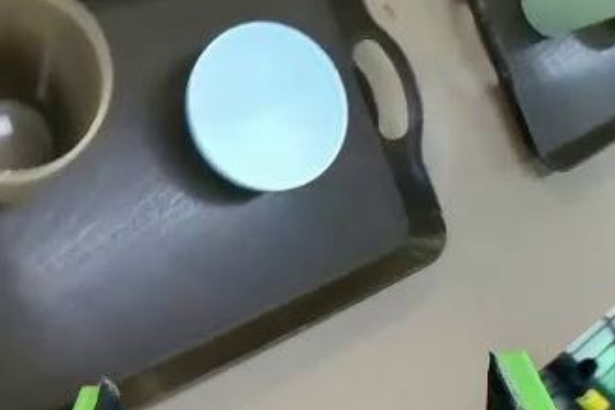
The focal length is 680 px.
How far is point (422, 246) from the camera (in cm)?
53.8
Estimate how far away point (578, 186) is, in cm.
67.0
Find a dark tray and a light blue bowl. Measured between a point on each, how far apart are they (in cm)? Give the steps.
Dark tray: pixel (143, 274), depth ≈ 43.3 cm
Light blue bowl: pixel (269, 115), depth ≈ 44.2 cm
Offset in the image plane ≈ 13.5 cm
Depth offset = 44.2 − 43.3 = 0.9 cm
Total distance = √(offset in the image plane² + depth offset²) = √(13.5² + 0.9²) = 13.5 cm
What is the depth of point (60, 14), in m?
0.282
